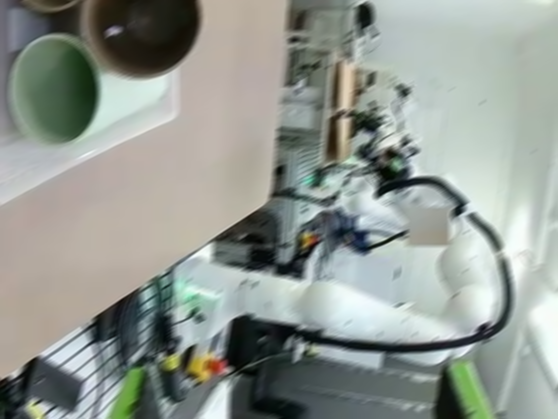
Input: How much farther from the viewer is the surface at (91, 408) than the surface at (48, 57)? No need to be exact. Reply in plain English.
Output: 43 cm behind.
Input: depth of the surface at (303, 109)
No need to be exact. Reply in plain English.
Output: 323 cm or so.
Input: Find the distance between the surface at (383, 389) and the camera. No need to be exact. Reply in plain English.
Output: Roughly 432 cm from the viewpoint.
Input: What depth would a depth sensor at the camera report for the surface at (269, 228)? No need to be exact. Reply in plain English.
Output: It's about 300 cm away.
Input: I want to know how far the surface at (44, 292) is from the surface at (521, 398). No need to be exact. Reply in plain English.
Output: That's roughly 388 cm.
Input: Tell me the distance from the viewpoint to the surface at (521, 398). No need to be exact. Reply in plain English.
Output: Estimated at 343 cm.
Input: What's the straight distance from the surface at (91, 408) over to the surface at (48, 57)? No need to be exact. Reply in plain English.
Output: Close to 65 cm.
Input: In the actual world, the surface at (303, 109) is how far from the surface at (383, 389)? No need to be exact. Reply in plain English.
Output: That's roughly 261 cm.
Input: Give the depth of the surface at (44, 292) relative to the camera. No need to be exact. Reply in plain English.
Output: Roughly 45 cm.
